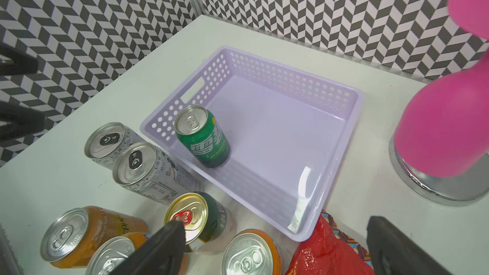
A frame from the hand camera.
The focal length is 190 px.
Question: Making a two-panel strip of the orange can at x=79, y=231 and the green can at x=199, y=134 arranged as they are in the photo, which panel goes on the left, the orange can at x=79, y=231 or the green can at x=199, y=134?
Answer: the orange can

Question: If the orange can at x=79, y=231 slid into the green can at x=199, y=134, which way would the green can at x=199, y=134 get knocked from the camera's view, right or left?
Answer: right

